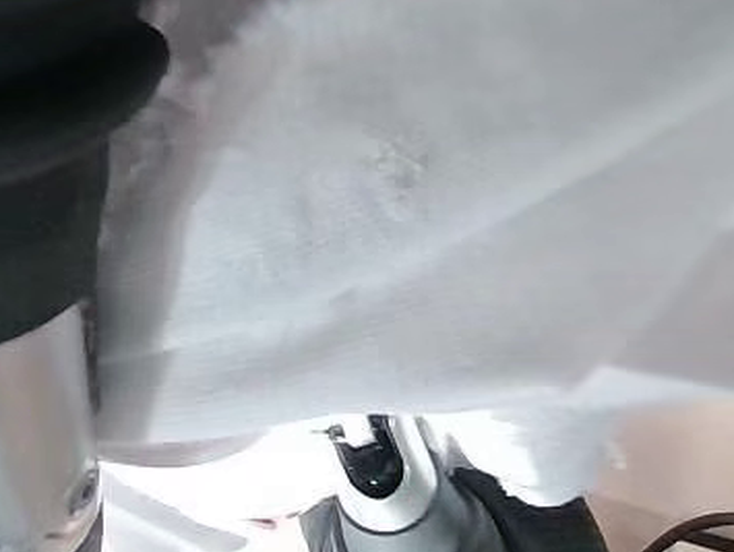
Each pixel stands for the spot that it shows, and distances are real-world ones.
Quick check: how far is pixel (13,102) from pixel (42,71)?
=> ~0.4 cm
Give me the direct distance from pixel (56,127) to pixel (79,451).
=> ~5.0 cm
Checking: how far is pixel (79,451) from my camera right now?
=> ~9.1 cm
Report the depth difference of pixel (56,443) with respect to pixel (56,127).
=> ~2.4 cm
Is pixel (42,71) further away from the camera than pixel (34,433)?
=> no
Estimate how far from the lens pixel (13,102) is.
=> ~5.9 cm
what depth is pixel (17,325) at
=> ~7.4 cm
In the actual world, pixel (34,433) is how far from pixel (56,443)?
=> ~0.4 cm
